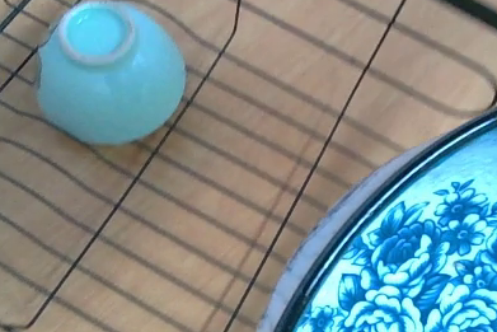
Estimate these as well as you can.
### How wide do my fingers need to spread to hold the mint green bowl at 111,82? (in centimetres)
10.9

